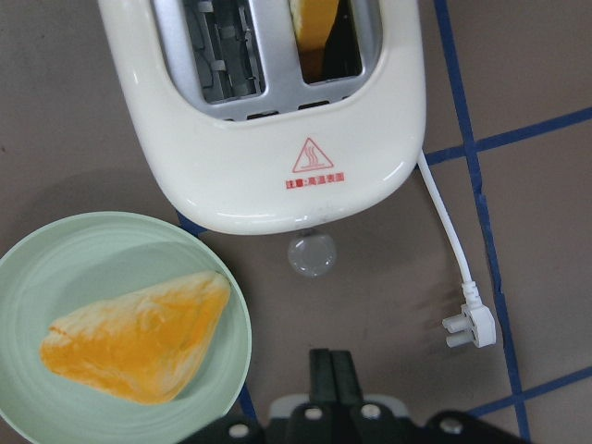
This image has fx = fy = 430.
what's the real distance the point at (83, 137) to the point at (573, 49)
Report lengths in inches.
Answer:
~15 in
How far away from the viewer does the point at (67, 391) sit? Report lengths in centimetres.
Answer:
It's about 33 cm away.
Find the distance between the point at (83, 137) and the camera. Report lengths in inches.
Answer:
Close to 12 in.
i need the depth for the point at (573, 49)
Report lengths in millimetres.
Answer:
Maybe 349 mm.
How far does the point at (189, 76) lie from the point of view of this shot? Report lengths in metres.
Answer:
Looks like 0.18 m.
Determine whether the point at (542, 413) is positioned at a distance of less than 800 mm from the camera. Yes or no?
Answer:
yes
